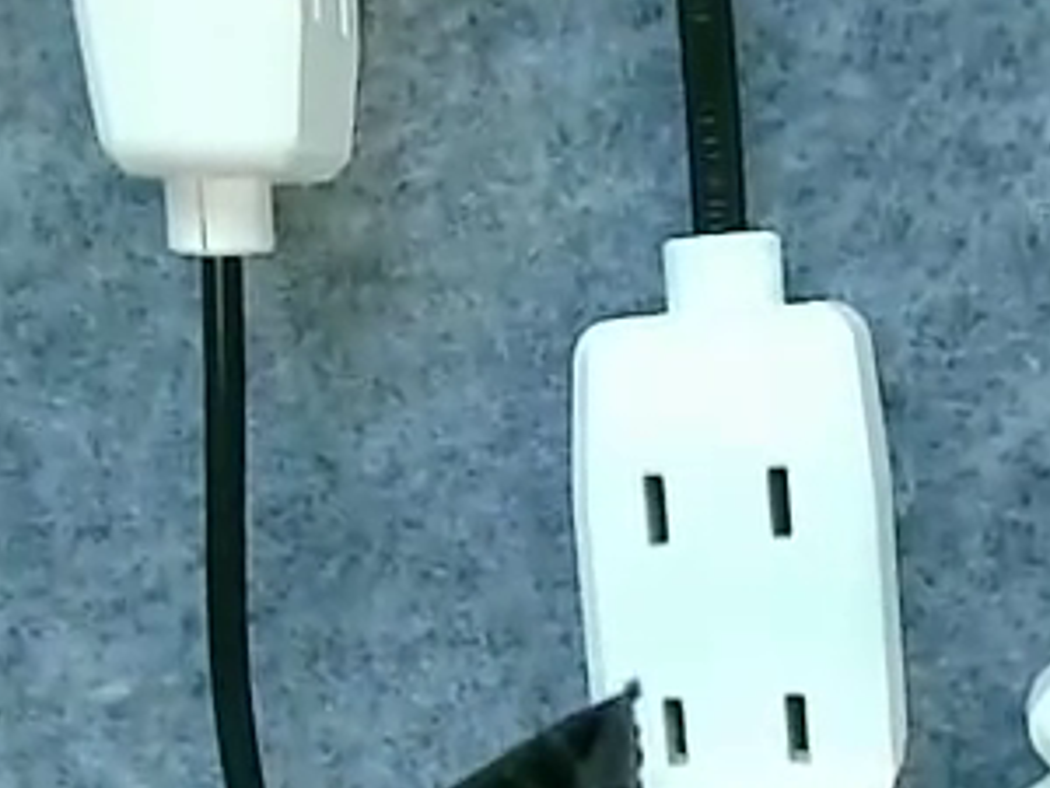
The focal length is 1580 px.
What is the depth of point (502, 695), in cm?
18.6
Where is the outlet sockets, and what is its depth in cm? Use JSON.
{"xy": [740, 607], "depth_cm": 16.3}
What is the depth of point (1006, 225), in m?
0.173
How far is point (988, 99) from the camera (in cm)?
17.3
